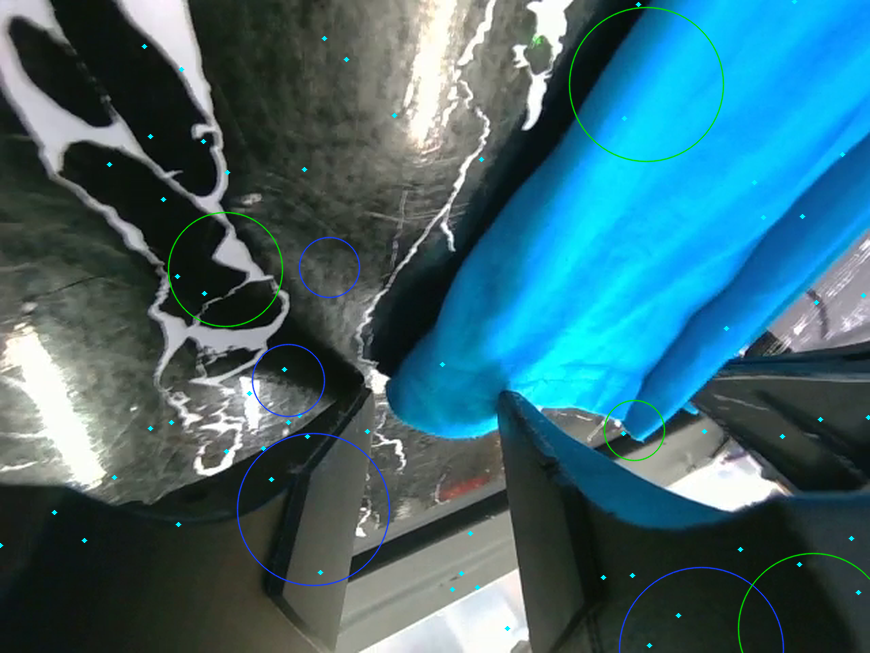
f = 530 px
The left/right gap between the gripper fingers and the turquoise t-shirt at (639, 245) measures 6cm right.
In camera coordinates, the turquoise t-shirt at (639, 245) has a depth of 15cm.
